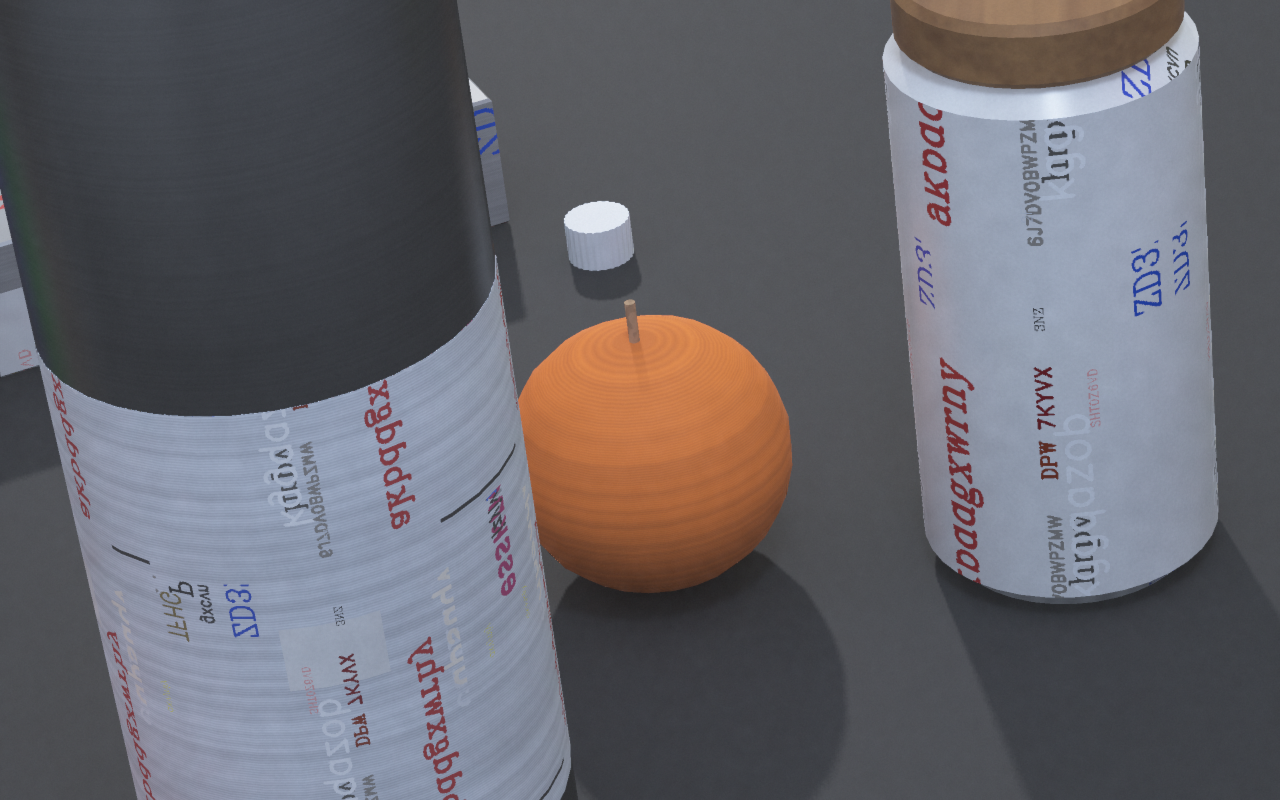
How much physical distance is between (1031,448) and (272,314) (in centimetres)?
23.2

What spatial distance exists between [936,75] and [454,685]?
0.181 meters

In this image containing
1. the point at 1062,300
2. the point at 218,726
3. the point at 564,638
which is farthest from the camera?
the point at 564,638

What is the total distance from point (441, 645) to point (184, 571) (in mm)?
51

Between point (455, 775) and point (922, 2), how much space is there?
0.652 ft

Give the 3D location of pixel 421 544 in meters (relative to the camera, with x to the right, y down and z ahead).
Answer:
(-0.040, 0.027, 0.715)

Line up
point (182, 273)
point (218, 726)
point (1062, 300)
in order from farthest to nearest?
point (1062, 300) > point (218, 726) > point (182, 273)

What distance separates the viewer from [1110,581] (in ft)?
2.860

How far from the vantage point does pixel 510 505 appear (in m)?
0.735

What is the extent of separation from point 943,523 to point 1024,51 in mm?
128

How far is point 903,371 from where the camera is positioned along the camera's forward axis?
0.977 metres

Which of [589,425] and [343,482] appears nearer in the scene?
[343,482]

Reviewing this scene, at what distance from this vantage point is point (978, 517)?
872mm

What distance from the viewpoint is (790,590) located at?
899 mm

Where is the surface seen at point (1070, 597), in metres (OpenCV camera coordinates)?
(0.097, 0.045, 0.873)

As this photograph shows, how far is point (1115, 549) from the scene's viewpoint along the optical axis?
86.7cm

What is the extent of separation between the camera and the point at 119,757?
873 millimetres

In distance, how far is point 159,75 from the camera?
25.81 inches

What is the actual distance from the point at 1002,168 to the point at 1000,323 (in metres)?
0.039

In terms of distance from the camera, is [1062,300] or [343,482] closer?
[343,482]

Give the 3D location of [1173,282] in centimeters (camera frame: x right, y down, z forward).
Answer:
(11.6, -2.6, 84.2)

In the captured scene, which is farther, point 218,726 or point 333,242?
point 218,726

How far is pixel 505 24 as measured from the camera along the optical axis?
1.177m
